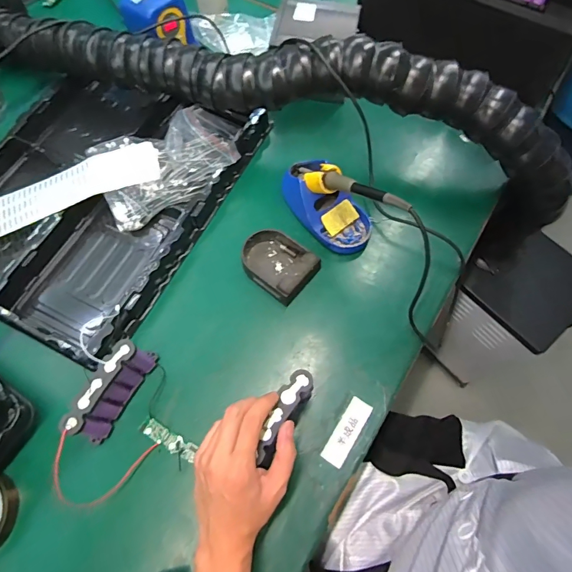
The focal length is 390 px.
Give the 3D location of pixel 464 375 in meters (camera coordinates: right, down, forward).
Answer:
(0.567, 0.284, 1.245)

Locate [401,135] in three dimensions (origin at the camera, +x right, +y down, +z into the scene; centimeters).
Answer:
(20.0, -26.1, 67.8)

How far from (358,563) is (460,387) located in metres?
0.892

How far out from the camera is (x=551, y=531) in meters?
0.251

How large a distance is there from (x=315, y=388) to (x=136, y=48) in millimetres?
543

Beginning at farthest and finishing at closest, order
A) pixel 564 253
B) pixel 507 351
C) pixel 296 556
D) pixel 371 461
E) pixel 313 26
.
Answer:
pixel 507 351
pixel 564 253
pixel 313 26
pixel 371 461
pixel 296 556

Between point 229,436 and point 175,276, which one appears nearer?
point 229,436

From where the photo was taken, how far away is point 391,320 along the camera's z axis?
542 millimetres

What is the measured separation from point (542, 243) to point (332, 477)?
77.5 centimetres

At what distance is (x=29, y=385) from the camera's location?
1.710 ft

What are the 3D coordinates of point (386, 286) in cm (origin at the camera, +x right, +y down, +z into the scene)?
(14.3, 0.1, 55.7)

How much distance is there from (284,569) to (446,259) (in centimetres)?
42.9

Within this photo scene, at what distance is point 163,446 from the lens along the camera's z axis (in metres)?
0.467

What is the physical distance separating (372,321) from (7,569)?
19.96 inches

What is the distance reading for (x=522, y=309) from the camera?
86.5cm

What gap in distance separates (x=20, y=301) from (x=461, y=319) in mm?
941

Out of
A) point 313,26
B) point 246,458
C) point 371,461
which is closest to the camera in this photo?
point 246,458

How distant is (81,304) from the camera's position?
0.555 m

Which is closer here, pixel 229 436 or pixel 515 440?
pixel 229 436

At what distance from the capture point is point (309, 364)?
509 mm

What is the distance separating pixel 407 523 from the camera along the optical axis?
20.84 inches

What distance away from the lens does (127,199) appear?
1.883ft

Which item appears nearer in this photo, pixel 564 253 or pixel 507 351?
pixel 564 253
